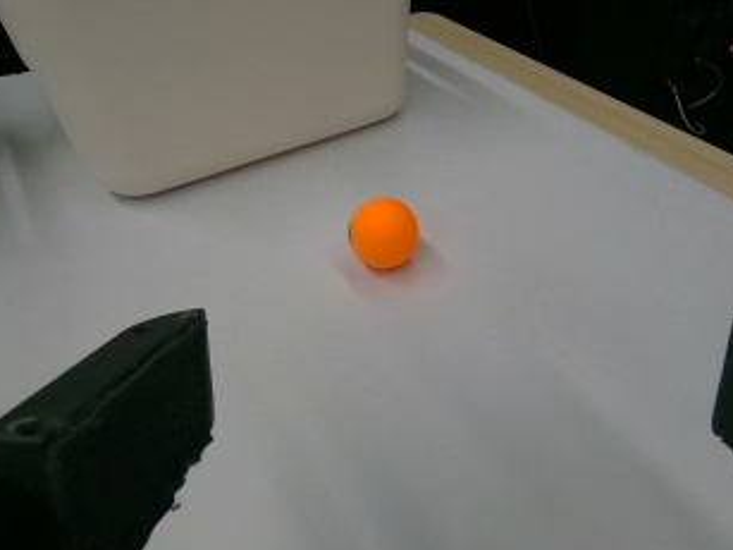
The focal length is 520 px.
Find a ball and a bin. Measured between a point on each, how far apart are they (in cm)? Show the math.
Ball: at (383, 230), depth ≈ 28.0 cm
Bin: at (204, 82), depth ≈ 31.7 cm
Offset across the image ≈ 14.7 cm
Depth offset = 31.7 - 28.0 = 3.7 cm
Total distance = sqrt(offset across the image^2 + depth offset^2) = sqrt(14.7^2 + 3.7^2) = 15.2 cm
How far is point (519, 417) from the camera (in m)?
0.234
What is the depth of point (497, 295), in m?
0.288
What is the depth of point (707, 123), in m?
1.395
